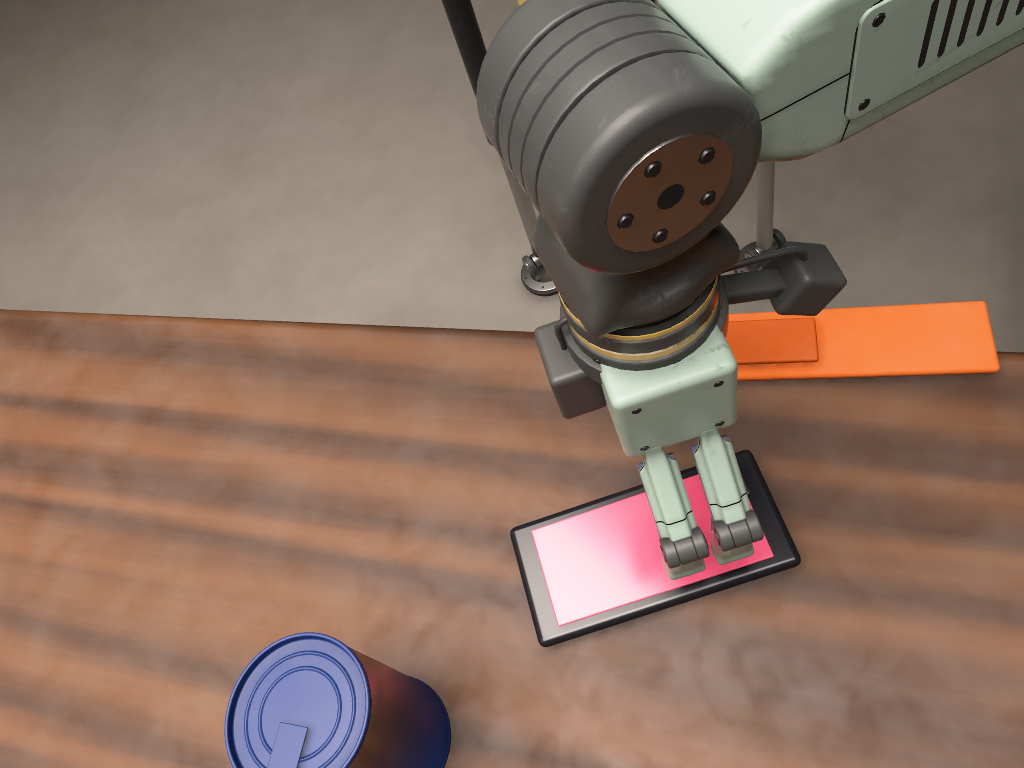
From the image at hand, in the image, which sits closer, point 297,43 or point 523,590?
point 523,590

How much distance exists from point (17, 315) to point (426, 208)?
1023 millimetres

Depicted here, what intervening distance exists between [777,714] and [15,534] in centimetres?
53.6

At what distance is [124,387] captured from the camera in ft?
2.098

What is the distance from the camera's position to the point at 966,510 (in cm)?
44.6

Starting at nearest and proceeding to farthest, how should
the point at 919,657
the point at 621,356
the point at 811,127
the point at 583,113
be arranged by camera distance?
the point at 583,113
the point at 811,127
the point at 621,356
the point at 919,657

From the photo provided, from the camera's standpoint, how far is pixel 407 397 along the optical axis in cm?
57.1

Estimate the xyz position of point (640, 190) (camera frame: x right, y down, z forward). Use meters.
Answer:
(0.036, -0.054, 0.227)

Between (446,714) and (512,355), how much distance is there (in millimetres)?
237

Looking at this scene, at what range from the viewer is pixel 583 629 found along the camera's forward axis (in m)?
0.457

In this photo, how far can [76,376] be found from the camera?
658 millimetres

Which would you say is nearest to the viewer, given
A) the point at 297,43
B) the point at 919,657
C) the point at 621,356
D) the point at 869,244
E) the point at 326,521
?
the point at 621,356

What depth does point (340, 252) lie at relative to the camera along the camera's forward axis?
165.3cm

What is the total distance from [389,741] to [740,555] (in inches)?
7.64

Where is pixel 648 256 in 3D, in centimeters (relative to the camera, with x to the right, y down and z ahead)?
(4.3, -4.0, 25.4)

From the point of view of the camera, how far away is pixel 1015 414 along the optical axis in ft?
1.525

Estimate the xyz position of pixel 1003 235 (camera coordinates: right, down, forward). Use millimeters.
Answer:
(799, -241, 1317)

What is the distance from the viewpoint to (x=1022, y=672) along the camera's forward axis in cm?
40.4

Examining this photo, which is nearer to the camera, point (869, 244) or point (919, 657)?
point (919, 657)

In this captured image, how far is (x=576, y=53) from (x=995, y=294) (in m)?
1.283

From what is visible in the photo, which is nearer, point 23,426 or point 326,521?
point 326,521

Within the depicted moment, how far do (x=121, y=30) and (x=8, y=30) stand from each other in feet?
1.449

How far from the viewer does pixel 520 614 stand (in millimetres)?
478
